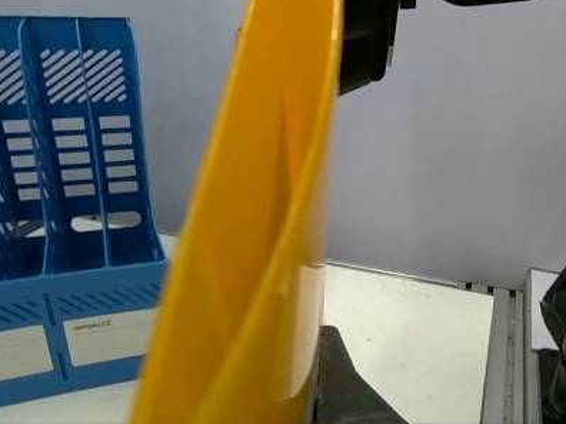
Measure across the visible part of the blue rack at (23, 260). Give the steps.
True size ≈ 39.1 cm
Edge pixels: (25, 19), (25, 400)
Apparent size = 400 − 19 = 381 px
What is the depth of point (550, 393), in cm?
52.7
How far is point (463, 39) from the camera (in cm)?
67.2
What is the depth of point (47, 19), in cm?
59.6
